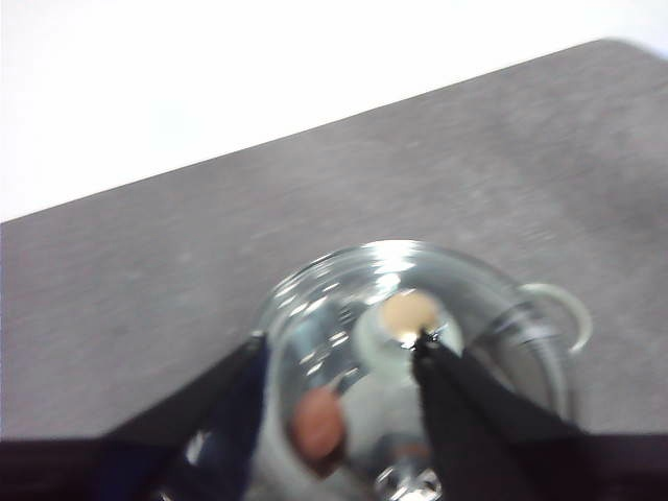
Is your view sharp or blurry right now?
Rather blurry.

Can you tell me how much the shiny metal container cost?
No, I can't tell its price from what I can see.

What depth would a depth sensor at the camera report for point (415, 373)?
5.1 inches

What depth does the camera see point (253, 174) at?
29.3 inches

From this vantage point, how far off is the point at (480, 314)?
15.3 inches

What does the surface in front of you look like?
It's a plain, greyish-brown surface.

Is the point at (315, 423) more in the foreground than the point at (402, 323)?
no

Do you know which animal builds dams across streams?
The beaver.

